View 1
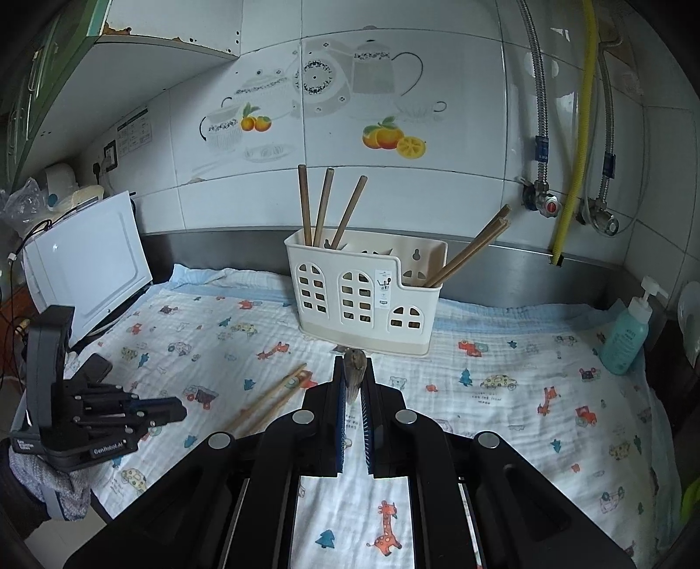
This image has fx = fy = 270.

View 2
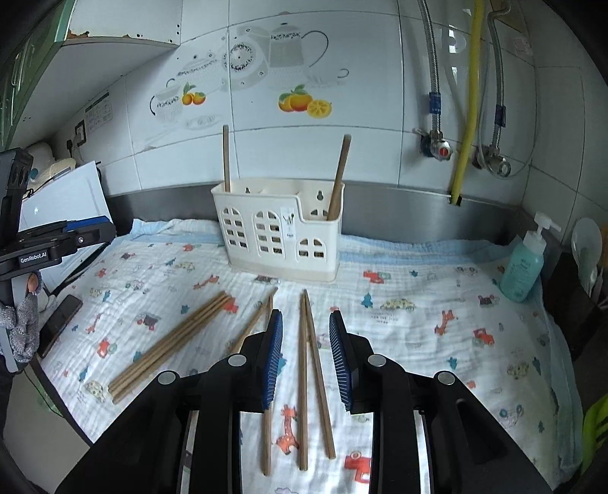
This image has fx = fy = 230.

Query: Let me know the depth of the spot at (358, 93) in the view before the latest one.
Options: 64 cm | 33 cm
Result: 33 cm
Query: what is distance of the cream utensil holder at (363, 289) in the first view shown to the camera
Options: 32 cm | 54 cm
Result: 32 cm
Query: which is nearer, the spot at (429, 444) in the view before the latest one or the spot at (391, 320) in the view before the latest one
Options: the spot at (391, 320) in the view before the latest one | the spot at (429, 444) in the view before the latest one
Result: the spot at (429, 444) in the view before the latest one
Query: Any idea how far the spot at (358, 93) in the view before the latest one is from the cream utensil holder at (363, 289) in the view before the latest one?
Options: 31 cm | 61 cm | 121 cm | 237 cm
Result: 31 cm
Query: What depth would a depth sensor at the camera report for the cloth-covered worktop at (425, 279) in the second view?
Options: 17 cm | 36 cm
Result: 36 cm
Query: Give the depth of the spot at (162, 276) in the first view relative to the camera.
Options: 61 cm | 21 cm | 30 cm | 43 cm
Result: 61 cm
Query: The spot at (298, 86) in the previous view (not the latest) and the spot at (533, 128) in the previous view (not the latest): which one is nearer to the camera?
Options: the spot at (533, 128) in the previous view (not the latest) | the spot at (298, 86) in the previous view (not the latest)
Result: the spot at (533, 128) in the previous view (not the latest)
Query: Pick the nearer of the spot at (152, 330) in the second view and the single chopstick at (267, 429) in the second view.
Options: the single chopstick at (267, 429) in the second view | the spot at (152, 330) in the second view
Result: the single chopstick at (267, 429) in the second view
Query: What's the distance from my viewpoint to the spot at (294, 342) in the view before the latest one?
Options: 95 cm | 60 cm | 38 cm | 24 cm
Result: 38 cm
